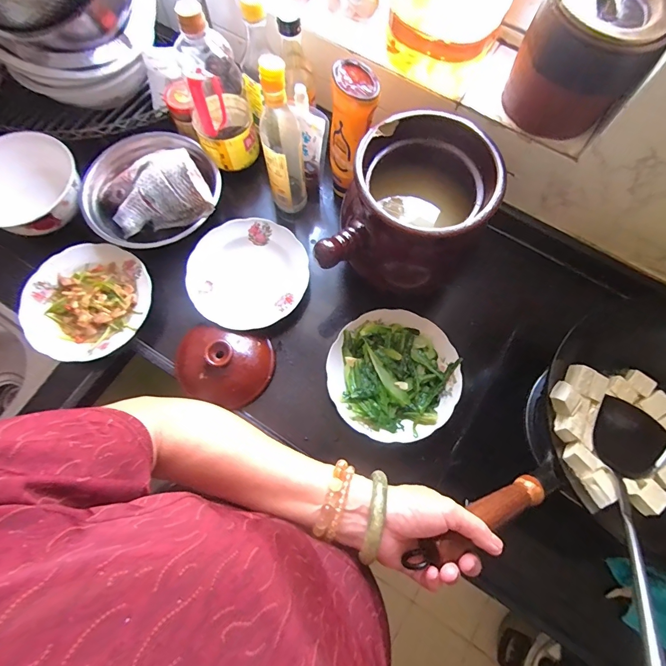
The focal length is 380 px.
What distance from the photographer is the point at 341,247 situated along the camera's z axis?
491mm

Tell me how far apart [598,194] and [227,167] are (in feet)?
2.02

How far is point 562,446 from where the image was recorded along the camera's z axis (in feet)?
1.71

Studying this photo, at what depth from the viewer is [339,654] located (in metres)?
0.23

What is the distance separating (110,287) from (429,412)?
56.1cm

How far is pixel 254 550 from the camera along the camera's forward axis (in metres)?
0.20

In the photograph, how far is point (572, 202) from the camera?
0.61m

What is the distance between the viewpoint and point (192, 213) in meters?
0.64

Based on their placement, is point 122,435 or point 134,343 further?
point 134,343

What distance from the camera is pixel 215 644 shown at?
16.6cm

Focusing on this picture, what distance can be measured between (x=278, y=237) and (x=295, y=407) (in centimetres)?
29.0

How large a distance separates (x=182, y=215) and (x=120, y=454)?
0.48m

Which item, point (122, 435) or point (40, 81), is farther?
point (40, 81)

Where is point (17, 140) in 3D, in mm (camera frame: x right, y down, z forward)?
(-562, -343, 678)

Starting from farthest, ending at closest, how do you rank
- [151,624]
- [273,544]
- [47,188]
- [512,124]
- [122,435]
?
[47,188]
[512,124]
[122,435]
[273,544]
[151,624]

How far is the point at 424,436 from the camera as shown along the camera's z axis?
55.4 centimetres

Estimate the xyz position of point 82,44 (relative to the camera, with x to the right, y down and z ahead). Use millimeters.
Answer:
(-381, -440, 578)

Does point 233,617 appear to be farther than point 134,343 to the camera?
No

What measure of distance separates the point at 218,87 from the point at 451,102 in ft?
1.19

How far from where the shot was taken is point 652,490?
498 millimetres

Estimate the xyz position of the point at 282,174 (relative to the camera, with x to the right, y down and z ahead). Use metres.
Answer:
(-0.080, -0.251, 0.603)

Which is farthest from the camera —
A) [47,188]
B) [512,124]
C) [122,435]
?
[47,188]

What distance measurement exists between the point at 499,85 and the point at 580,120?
12.9 centimetres
